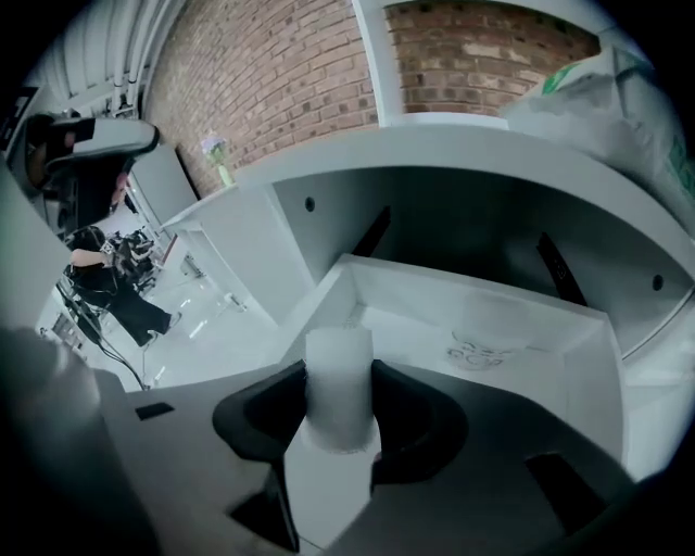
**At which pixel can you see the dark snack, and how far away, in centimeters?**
This image doesn't seem to have a dark snack in it.

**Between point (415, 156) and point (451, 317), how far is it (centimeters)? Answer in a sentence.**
I get 16 cm.

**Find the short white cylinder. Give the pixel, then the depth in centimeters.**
(339, 386), 8 cm

